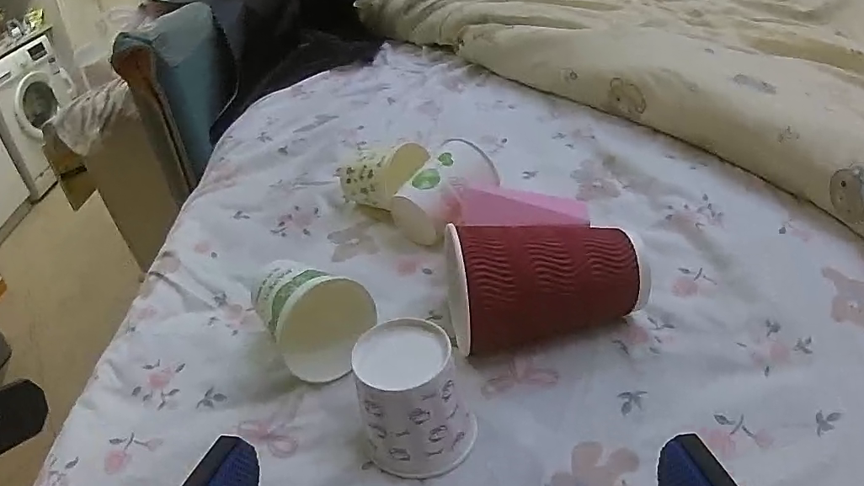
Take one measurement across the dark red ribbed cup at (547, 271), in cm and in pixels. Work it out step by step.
Physical size ≈ 7.2 cm
Endpoints: (547, 226), (547, 338)
Apparent size = 338 − 226 = 112 px
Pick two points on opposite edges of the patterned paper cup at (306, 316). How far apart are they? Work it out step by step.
Physical size ≈ 6.2 cm
Endpoints: (283, 359), (330, 274)
Apparent size = √((330 − 283)² + (359 − 274)²) = 97 px
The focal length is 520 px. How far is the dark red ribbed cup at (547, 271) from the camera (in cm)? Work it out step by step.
Depth = focal length × physical size ÷ apparent size = 520 × 7.2 ÷ 112 = 33.4 cm
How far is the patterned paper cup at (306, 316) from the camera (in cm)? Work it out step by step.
Depth = focal length × physical size ÷ apparent size = 520 × 6.2 ÷ 97 = 33.2 cm
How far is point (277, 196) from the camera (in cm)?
53.5
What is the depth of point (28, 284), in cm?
144.5
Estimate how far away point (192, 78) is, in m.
0.60
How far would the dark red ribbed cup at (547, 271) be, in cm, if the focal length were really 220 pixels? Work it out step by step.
Depth = focal length × physical size ÷ apparent size = 220 × 7.2 ÷ 112 = 14.1 cm
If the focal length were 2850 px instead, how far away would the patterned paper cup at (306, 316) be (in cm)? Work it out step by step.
Depth = focal length × physical size ÷ apparent size = 2850 × 6.2 ÷ 97 = 182.2 cm
